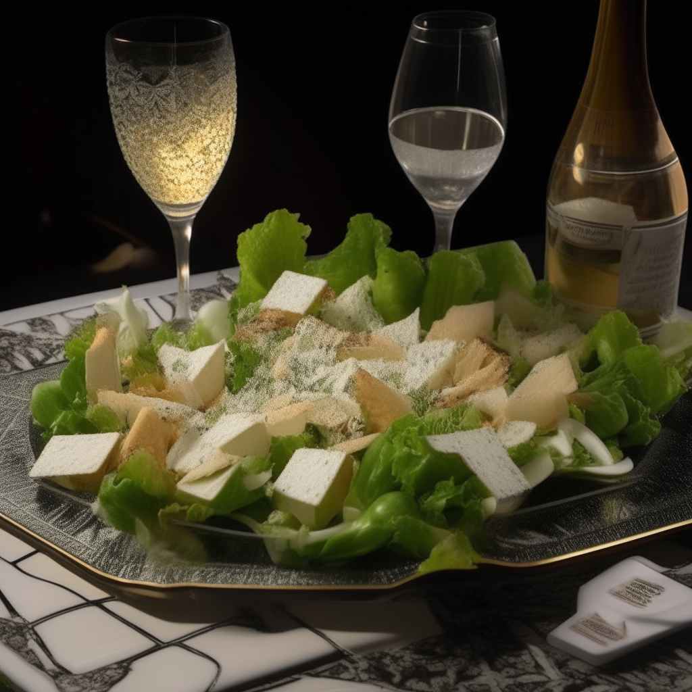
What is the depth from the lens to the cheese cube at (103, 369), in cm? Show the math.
Edge pixels: (104, 327), (93, 402)
Physical size parallel to the image plane ≈ 3.7 cm
Apparent size = √((104 − 93)² + (402 − 327)²) = 76 px
Focal length ≈ 1680 px
Depth = focal length × physical size / apparent size = 1680 × 3.7 / 76 = 81.8 cm
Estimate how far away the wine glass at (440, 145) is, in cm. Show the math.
Edge pixels: (446, 10), (446, 249)
Physical size parallel to the image plane ≈ 13.5 cm
Apparent size = 249 − 10 = 239 px
Depth = focal length × physical size / apparent size = 1680 × 13.5 / 239 = 94.9 cm
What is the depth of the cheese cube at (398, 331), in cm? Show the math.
Edge pixels: (371, 333), (419, 309)
Physical size parallel to the image plane ≈ 2.8 cm
Apparent size = √((419 − 371)² + (333 − 309)²) = 54 px
Depth = focal length × physical size / apparent size = 1680 × 2.8 / 54 = 87.1 cm
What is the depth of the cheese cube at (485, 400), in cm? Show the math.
Edge pixels: (467, 401), (505, 391)
Physical size parallel to the image plane ≈ 1.9 cm
Apparent size = √((505 − 467)² + (401 − 391)²) = 39 px
Depth = focal length × physical size / apparent size = 1680 × 1.9 / 39 = 81.8 cm
